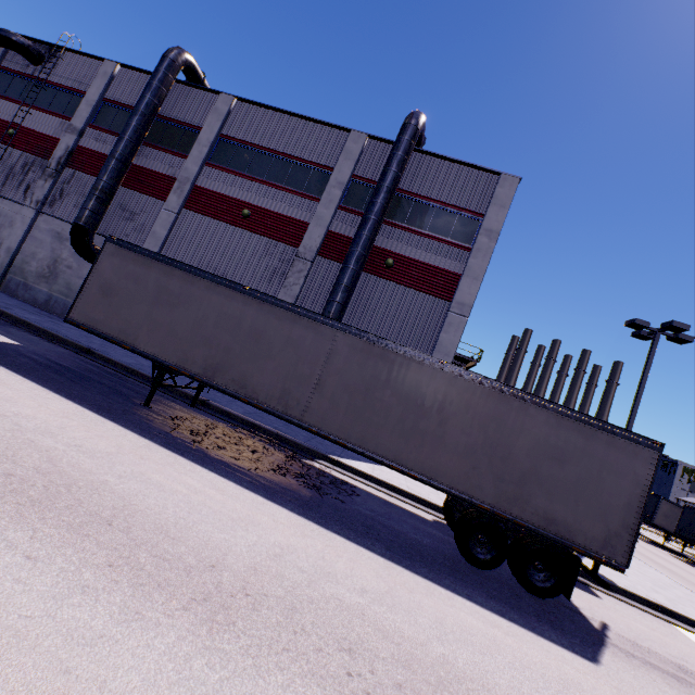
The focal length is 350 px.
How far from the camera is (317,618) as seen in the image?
12.8 feet

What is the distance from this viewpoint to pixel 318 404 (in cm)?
865

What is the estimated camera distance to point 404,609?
480cm

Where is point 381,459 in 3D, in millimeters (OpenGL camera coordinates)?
(806, -2648, -8188)

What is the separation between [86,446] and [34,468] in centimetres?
121

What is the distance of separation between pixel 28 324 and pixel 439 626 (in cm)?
1664

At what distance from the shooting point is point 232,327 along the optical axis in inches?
367

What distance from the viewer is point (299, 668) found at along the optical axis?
3158 millimetres

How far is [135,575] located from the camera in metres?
3.46

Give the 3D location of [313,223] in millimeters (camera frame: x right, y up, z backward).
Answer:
(-1741, 6329, -17688)

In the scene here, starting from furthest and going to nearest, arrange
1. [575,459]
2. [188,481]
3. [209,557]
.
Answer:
[575,459]
[188,481]
[209,557]

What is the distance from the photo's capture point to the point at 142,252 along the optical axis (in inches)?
398

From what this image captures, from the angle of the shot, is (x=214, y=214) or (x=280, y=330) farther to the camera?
(x=214, y=214)

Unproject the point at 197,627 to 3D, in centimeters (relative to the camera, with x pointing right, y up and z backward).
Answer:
(-136, -254, -315)

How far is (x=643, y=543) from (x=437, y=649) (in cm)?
3801

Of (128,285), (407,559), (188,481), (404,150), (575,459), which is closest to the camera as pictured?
(188,481)

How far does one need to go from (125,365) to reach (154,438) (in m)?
6.73

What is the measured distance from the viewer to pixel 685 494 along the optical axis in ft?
249

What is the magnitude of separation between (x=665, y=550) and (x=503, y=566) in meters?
38.1

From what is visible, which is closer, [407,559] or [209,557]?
[209,557]

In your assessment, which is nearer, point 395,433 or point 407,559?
point 407,559

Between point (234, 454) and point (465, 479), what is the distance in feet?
18.0

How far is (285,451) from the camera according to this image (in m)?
10.8
